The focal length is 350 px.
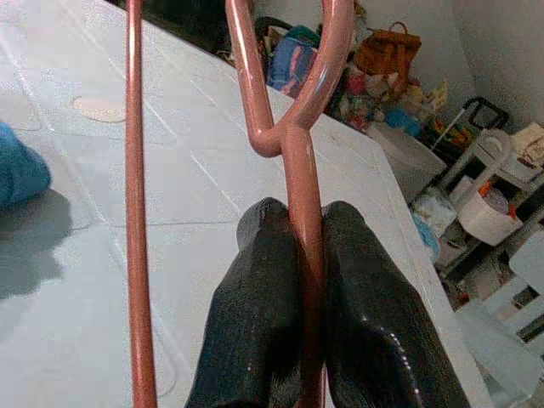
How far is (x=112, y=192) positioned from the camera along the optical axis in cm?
26.2

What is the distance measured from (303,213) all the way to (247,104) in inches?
1.78

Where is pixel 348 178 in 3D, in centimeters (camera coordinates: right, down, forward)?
(11.4, -3.0, 51.0)

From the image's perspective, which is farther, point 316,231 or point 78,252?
point 78,252

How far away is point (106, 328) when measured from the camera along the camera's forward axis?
0.582ft

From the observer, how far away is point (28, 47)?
398mm

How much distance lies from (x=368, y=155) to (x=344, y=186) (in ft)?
0.647

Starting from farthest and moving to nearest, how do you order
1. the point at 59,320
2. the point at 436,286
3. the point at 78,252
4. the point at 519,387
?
the point at 519,387
the point at 436,286
the point at 78,252
the point at 59,320

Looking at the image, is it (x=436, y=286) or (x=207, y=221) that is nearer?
(x=207, y=221)

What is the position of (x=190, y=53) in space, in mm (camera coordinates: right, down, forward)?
(-152, -279, 661)

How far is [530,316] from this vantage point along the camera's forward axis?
125.2 centimetres

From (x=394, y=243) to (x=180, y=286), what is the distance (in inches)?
11.27

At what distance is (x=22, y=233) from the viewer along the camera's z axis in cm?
19.9

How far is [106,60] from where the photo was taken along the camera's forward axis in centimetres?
46.1

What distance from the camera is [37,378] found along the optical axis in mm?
148

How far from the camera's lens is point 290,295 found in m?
0.062

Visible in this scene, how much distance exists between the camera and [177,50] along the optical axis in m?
0.637

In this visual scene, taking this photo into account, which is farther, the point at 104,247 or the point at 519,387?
the point at 519,387

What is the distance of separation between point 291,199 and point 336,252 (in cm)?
2.0

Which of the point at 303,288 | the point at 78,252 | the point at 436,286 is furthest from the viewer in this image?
the point at 436,286

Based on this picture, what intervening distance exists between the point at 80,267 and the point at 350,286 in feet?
0.608

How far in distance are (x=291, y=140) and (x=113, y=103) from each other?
1.143 feet

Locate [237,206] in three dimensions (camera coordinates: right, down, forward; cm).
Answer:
(-3.0, 0.6, 31.9)
